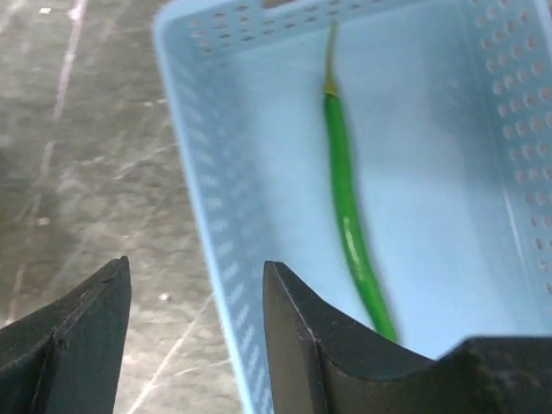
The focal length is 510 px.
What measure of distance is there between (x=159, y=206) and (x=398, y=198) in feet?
0.563

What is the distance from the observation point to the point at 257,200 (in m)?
0.367

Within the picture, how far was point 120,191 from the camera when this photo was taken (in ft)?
1.216

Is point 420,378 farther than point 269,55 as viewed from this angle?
No

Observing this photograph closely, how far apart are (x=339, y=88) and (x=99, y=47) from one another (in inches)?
7.19

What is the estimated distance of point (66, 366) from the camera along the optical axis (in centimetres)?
8.0

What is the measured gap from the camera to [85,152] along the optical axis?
371 mm

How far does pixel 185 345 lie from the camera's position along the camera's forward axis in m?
0.371

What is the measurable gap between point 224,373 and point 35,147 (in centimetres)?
22.5

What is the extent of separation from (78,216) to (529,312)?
33.0cm

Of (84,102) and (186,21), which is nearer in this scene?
(186,21)

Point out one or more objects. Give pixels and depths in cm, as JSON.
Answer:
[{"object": "long thin green chilli pepper", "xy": [349, 197], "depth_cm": 35.3}]

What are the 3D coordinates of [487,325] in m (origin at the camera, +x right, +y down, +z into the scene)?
(0.145, 0.082, 0.367)

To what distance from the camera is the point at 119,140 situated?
0.370 m

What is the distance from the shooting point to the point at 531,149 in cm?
32.2

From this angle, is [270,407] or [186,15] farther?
[270,407]

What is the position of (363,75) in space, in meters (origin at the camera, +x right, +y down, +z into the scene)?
(0.060, -0.093, 0.366)

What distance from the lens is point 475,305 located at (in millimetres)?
367
